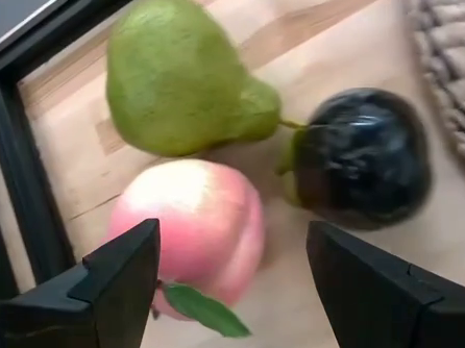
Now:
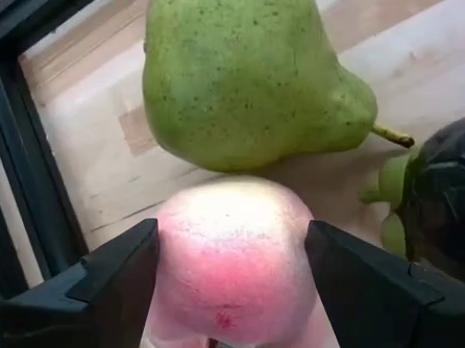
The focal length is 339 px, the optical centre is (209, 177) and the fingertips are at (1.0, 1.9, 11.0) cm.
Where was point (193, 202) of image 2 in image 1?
[143, 179]
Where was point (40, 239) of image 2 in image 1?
[29, 232]
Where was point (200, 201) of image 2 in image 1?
[149, 177]
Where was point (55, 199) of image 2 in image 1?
[42, 196]
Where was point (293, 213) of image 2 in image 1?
[224, 181]
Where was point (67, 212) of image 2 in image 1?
[51, 205]
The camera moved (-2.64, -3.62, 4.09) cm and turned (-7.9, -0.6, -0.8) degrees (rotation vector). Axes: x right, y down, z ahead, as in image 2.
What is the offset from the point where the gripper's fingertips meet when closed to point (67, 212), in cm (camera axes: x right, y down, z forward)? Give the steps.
Match in image 1: (51, 205)
Lens distortion: small
Corrected for the turn = (51, 205) rotated by (7.9, 0.6, 0.8) degrees = (55, 156)
Disparity in y = 156 − 212 = -56 px
Pixels from centre = 156 − 177 = -21 px
Depth = (focal length × move down − pixels from centre × move ahead) / disparity = (339 × (-3.62) − (-21) × 4.09) / (-56) = (-1227.18 − (-85.89)) / (-56) = -1141.29 / (-56) = 20.4 cm
Right of the camera = (x − centre x) × depth / focal length = (67 − 209) × 20.4 / 339 = -8.5 cm
Down from the camera = (y − centre y) × depth / focal length = (212 − 177) × 20.4 / 339 = 2.1 cm
From the fingertips = (right, down, depth) − fingertips = (-8.5, 2.1, 20.4) − (1.0, 1.9, 11.0) = (-9.5, 0.2, 9.4) cm
Would the fingertips close on that exact spot? no
